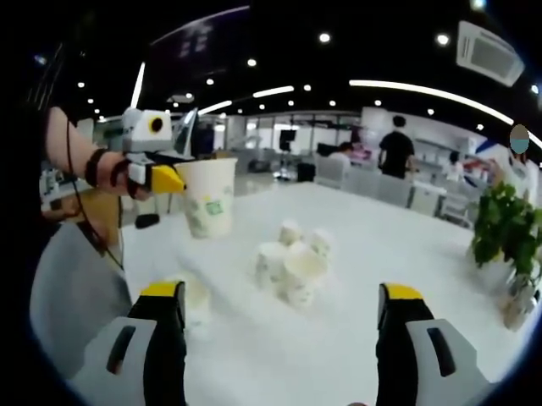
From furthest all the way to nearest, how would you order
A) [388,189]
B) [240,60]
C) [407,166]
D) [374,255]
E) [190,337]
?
[240,60]
[407,166]
[388,189]
[374,255]
[190,337]

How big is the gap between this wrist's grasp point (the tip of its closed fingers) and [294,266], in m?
0.147

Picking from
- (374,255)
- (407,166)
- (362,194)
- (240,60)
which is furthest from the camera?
(240,60)

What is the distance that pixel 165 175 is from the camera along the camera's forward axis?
153 millimetres

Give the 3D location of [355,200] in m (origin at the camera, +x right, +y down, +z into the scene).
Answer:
(0.425, -0.028, 0.950)

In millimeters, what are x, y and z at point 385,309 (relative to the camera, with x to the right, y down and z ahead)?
(58, 56, 74)

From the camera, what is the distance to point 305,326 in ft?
0.773

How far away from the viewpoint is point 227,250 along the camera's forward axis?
423 millimetres

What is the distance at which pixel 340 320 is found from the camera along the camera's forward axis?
0.243 m

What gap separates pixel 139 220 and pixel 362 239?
2.379 feet

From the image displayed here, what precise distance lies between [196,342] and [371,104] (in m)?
5.728

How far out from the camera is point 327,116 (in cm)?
506.4

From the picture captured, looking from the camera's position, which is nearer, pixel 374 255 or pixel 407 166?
pixel 374 255

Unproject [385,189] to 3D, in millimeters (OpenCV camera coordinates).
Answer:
(660, -100, 979)

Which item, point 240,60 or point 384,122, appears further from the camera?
point 384,122

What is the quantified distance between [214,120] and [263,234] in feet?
20.269

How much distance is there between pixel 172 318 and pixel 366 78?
435.1 cm

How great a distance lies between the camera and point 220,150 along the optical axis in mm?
5171

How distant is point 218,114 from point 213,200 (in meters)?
6.573

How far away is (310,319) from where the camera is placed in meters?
0.249

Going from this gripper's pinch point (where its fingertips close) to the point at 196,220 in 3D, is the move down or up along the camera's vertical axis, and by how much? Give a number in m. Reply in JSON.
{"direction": "up", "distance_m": 0.040}

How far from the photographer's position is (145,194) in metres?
0.222

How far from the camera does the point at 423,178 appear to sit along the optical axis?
355.4cm

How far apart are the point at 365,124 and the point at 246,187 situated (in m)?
3.774

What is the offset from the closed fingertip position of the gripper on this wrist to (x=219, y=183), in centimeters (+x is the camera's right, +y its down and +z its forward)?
(-6.9, -7.7, 3.9)

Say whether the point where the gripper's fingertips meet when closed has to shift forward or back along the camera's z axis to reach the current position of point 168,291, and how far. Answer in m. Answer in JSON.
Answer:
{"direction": "back", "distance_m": 0.047}
